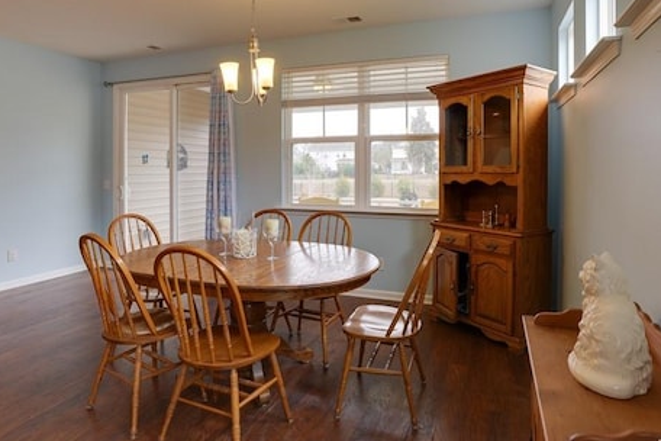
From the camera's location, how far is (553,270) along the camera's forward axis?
3299 millimetres

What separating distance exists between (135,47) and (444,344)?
453 centimetres

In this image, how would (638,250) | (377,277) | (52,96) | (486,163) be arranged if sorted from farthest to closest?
(52,96) > (377,277) > (486,163) > (638,250)

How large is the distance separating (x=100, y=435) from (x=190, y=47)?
4083 mm

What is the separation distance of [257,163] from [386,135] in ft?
4.84

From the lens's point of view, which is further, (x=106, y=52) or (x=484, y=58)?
(x=106, y=52)

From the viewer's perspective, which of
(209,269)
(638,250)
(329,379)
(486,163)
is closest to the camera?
(638,250)

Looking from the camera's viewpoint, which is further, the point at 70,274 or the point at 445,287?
the point at 70,274

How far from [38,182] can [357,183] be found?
144 inches

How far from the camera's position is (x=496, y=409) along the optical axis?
2.27 metres

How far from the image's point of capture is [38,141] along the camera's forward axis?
4.91m

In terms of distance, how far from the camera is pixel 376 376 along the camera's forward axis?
265 cm

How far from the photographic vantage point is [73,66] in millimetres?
5207

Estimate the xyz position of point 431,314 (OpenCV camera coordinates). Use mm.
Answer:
(880, 803, 3741)

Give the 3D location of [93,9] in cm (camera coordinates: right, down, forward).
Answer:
(-207, -185, 369)

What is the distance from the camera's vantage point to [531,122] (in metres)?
2.94

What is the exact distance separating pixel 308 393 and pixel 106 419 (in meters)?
1.02

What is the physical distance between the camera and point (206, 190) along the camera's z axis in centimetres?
489

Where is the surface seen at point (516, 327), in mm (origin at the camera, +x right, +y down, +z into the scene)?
(1280, 723, 2939)

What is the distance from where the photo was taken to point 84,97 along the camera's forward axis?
538 centimetres

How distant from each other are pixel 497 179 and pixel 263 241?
70.8 inches

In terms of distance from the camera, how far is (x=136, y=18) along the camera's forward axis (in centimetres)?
389

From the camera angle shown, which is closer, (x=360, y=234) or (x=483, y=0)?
(x=483, y=0)
